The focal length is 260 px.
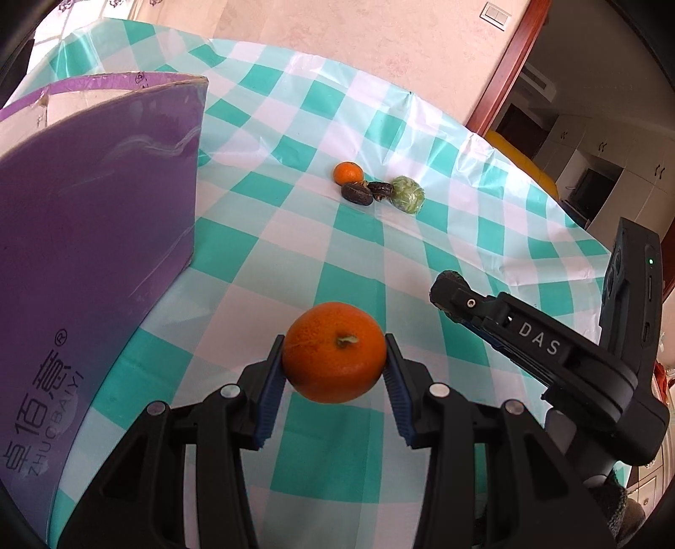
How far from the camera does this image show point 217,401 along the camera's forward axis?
6.8 cm

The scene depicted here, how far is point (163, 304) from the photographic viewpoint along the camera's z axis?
135mm

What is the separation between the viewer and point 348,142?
0.367 m

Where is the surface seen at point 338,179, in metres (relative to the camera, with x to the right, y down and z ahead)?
(0.004, -0.133, 0.336)

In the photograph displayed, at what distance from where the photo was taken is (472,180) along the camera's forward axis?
399 millimetres

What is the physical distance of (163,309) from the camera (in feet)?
0.433

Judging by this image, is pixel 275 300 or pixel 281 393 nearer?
pixel 281 393

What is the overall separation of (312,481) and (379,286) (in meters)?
0.161

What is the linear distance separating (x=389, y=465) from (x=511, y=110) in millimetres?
4952

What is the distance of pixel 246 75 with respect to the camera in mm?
316

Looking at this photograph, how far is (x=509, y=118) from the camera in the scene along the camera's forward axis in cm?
296.8

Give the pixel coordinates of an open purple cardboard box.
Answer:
[98, 203]

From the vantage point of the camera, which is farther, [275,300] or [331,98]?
[331,98]

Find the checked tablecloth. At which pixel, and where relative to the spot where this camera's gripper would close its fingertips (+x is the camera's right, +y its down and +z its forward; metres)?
(421, 127), offset (0.142, -0.285, 0.234)

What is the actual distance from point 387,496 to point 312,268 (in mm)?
169

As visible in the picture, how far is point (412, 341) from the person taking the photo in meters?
0.190

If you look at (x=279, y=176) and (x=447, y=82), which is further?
(x=447, y=82)

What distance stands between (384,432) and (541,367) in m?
0.094

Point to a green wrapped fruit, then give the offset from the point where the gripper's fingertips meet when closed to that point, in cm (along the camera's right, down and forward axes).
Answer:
(406, 195), offset (10.1, -15.3, 22.1)

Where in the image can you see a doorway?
(591, 148)

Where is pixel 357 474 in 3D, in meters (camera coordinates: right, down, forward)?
(0.011, 0.102, 0.108)
